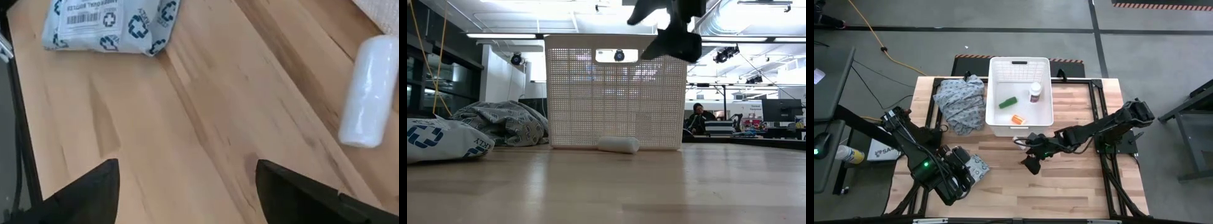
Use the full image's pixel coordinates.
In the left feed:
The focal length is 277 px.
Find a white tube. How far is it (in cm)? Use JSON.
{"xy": [369, 92], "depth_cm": 19.2}
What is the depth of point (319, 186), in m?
0.081
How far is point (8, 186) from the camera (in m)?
1.712
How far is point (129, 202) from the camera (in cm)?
28.9
